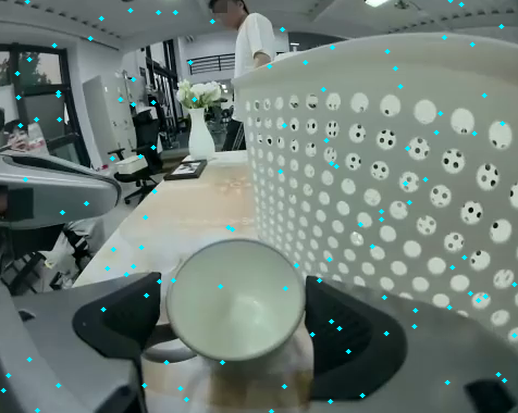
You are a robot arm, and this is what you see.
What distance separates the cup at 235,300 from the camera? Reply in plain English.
Approximately 0.08 m.

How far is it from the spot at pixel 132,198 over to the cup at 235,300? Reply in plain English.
Estimated: 2.43 m.

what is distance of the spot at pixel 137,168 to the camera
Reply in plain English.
The camera is 1.58 m from the spot at pixel 137,168.

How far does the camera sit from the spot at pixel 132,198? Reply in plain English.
It's about 1.82 m away.

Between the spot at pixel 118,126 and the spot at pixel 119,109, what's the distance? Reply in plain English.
About 0.30 m apart.

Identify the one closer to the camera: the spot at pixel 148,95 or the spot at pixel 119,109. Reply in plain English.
The spot at pixel 119,109 is closer to the camera.

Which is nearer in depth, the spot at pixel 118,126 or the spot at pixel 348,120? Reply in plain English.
It looks like the spot at pixel 348,120 is nearer.

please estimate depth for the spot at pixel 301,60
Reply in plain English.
Around 0.08 m.

